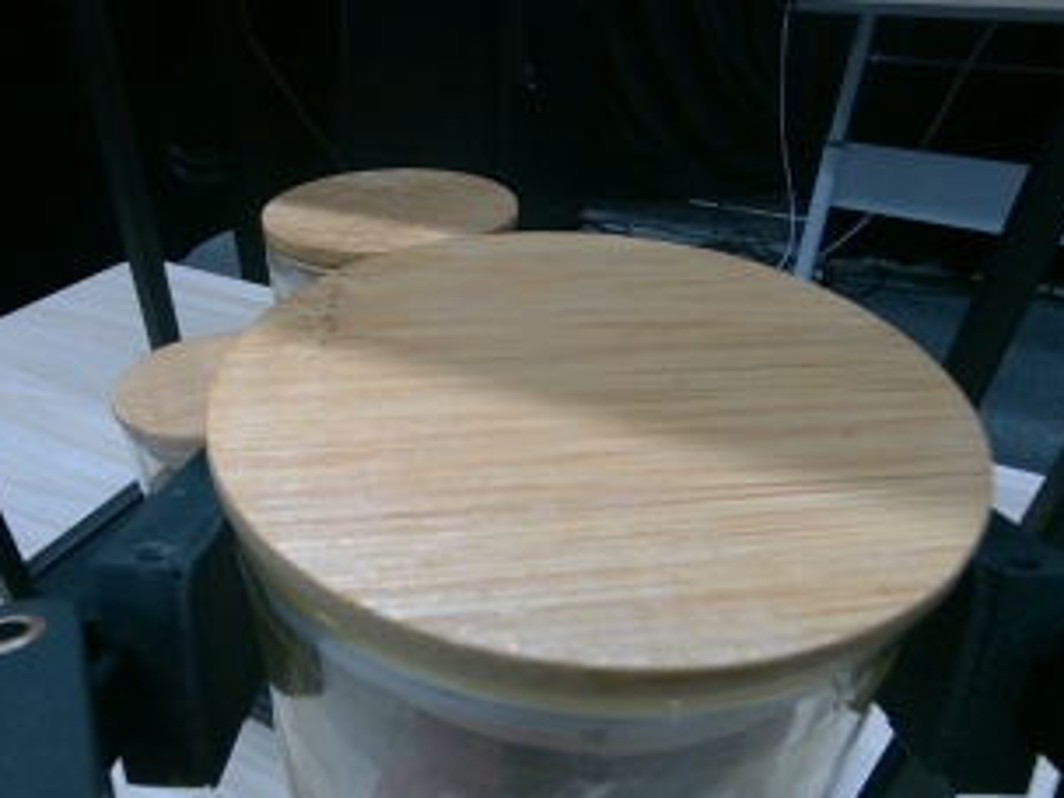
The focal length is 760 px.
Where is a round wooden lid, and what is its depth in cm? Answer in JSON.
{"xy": [600, 467], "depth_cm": 6.5}
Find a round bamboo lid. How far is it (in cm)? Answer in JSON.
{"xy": [162, 390], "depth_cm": 24.5}
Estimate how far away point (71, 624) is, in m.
0.065
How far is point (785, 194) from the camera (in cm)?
195.4
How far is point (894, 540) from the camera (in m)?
0.060
